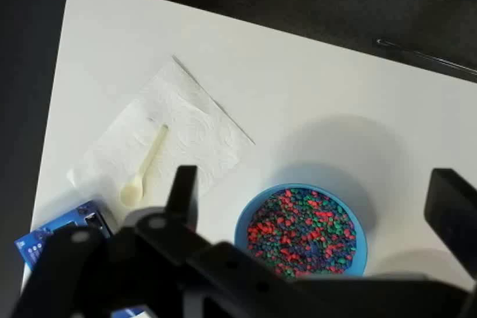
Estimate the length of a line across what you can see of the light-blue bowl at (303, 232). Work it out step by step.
Real size ≈ 17.0 cm
Opposite edges: (235, 232), (362, 228)
Size in the image = √((362 - 235)² + (232 - 228)²) = 127 px
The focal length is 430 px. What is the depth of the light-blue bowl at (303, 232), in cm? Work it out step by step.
Depth = focal length · real size / size in the image = 430 · 17.0 / 127 = 57.6 cm
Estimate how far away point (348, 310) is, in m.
0.08
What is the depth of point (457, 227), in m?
0.14
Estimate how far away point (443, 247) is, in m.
0.58
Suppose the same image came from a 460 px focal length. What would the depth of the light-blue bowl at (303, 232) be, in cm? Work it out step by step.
Depth = focal length · real size / size in the image = 460 · 17.0 / 127 = 61.6 cm
